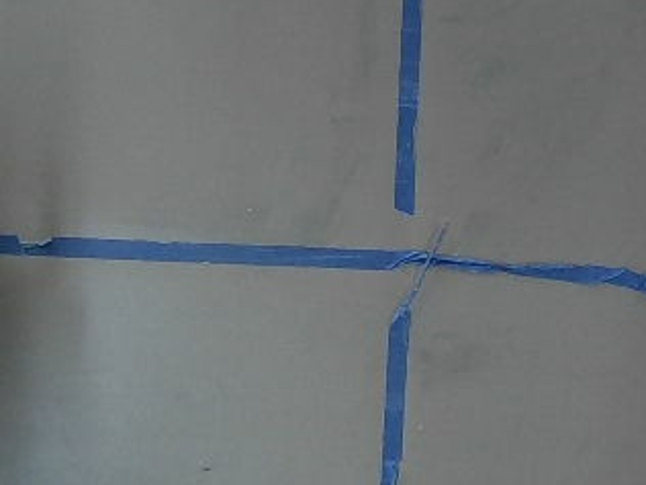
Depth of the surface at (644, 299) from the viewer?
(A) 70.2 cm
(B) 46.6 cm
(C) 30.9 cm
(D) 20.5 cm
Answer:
B
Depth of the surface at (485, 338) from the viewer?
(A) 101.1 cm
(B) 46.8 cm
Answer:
B
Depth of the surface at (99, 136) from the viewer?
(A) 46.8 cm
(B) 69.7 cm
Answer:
A
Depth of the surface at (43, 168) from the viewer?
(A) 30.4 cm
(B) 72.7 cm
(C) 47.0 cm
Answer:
C
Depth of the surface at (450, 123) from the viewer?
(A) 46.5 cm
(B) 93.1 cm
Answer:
A
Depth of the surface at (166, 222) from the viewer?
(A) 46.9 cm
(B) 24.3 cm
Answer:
A
